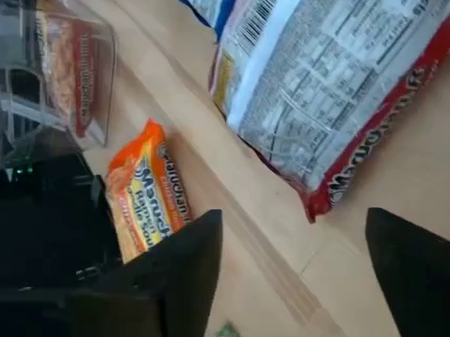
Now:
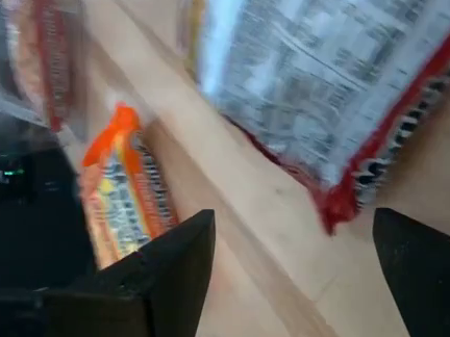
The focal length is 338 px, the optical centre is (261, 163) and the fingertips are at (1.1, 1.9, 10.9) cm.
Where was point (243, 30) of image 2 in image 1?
[260, 89]
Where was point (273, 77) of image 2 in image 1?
[278, 120]
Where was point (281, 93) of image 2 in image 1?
[283, 130]
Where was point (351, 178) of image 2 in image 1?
[326, 185]
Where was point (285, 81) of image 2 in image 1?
[286, 124]
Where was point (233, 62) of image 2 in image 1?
[252, 107]
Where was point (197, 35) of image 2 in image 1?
[226, 84]
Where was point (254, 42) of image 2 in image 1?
[267, 97]
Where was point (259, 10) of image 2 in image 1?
[272, 80]
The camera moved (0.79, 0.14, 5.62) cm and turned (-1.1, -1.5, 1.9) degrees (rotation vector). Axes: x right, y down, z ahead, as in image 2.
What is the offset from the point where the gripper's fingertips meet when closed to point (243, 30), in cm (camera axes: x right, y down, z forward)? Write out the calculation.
Match in image 1: (260, 89)
Lens distortion: small
Without the rotation = (260, 89) rotated by (1.1, 1.5, -1.9) degrees = (266, 82)
Shift in y = 82 - 30 = 52 px
Pixels from centre = 82 - 163 = -81 px
Depth = (focal length * move down - pixels from centre * move ahead) / shift = (338 * 0.14 - (-81) * 5.62) / 52 = (47.32 - (-455.22)) / 52 = 502.54 / 52 = 9.7 cm
Right of the camera = (x - centre x) * depth / focal length = (243 - 261) * 9.7 / 338 = -0.5 cm
Down from the camera = (y - centre y) * depth / focal length = (30 - 163) * 9.7 / 338 = -3.8 cm
Offset = (right, down, depth) - fingertips = (-0.5, -3.8, 9.7) - (1.1, 1.9, 10.9) = (-1.6, -5.7, -1.2) cm
Between the fingers? no
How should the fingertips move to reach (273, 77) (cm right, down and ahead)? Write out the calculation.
Match in image 1: (278, 120)
Lens distortion: small
Without the rotation = (278, 120) rotated by (1.1, 1.5, -1.9) degrees = (285, 113)
Shift in y = 113 - 77 = 36 px
Pixels from centre = 113 - 163 = -50 px
Depth = (focal length * move down - pixels from centre * move ahead) / shift = (338 * 0.14 - (-50) * 5.62) / 36 = (47.32 - (-281)) / 36 = 328.32 / 36 = 9.1 cm
Right of the camera = (x - centre x) * depth / focal length = (273 - 261) * 9.1 / 338 = 0.3 cm
Down from the camera = (y - centre y) * depth / focal length = (77 - 163) * 9.1 / 338 = -2.3 cm
Offset = (right, down, depth) - fingertips = (0.3, -2.3, 9.1) - (1.1, 1.9, 10.9) = (-0.8, -4.2, -1.8) cm
Between the fingers? no
